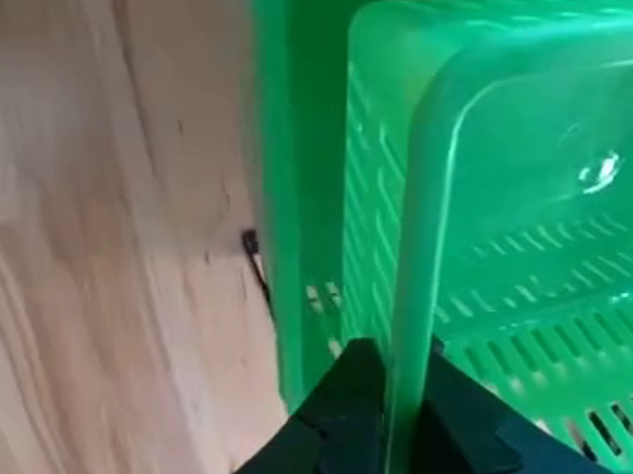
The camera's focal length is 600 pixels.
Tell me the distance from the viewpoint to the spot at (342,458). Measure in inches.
2.5 inches, roughly.
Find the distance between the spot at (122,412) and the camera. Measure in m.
Close to 0.273 meters.
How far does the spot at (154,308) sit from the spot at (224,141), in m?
Best guess: 0.079 meters.
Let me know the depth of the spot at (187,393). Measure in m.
I'd estimate 0.280 meters.
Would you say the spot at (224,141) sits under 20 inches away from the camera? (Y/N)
Y.
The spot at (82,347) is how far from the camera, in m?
Close to 0.252 meters.
